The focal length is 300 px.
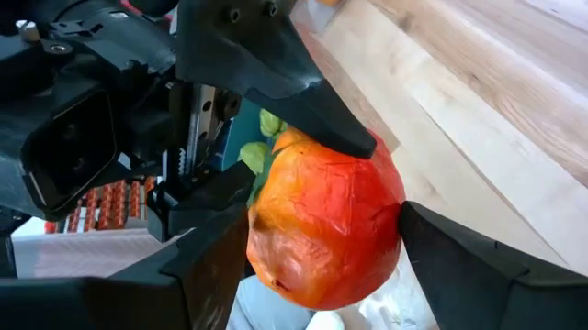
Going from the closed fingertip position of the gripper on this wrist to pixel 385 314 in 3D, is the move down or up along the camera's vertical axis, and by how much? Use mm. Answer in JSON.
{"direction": "down", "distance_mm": 140}

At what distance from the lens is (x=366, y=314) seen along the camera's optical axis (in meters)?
0.338

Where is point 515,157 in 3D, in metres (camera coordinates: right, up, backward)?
(0.179, 0.009, -0.243)

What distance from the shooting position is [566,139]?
219mm

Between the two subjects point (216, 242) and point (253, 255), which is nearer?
point (216, 242)

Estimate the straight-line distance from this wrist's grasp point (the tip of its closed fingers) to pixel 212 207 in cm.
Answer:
7.7

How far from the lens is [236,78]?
11.8cm

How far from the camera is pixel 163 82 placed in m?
0.128

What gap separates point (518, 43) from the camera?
0.252 meters

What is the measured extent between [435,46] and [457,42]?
24 mm

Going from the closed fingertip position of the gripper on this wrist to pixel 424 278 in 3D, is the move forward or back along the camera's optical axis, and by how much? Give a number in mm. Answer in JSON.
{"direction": "back", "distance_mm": 19}

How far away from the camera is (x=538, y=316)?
5.2cm

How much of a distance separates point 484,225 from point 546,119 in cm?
9.6

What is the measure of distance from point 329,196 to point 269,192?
0.071 feet

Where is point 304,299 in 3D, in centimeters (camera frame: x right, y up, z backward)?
(0.3, -4.6, -10.5)

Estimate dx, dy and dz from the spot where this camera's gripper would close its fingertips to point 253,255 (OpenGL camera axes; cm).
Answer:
(-2.7, -1.4, -0.1)

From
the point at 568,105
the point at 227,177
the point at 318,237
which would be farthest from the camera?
the point at 568,105

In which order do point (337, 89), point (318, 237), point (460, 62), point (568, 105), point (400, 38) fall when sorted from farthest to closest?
point (337, 89)
point (400, 38)
point (460, 62)
point (568, 105)
point (318, 237)

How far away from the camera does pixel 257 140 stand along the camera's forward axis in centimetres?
55.6

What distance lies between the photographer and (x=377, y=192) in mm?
106

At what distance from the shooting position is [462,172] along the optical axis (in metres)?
0.275

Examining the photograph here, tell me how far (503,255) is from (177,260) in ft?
0.239

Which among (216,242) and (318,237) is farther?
(318,237)

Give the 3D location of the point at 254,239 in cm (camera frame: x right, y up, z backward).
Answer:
(-1.6, -2.6, -10.8)

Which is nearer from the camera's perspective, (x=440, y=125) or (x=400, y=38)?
(x=440, y=125)

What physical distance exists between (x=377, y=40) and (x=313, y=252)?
0.355 metres

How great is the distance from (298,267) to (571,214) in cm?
22.3
